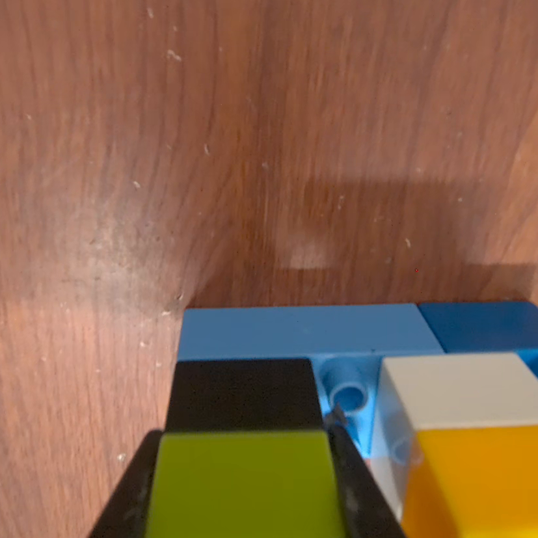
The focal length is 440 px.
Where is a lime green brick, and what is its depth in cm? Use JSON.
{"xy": [244, 537], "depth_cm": 6.3}
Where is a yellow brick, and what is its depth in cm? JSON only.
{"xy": [526, 524], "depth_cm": 6.9}
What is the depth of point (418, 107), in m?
0.101
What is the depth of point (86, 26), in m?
0.092
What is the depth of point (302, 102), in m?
0.099
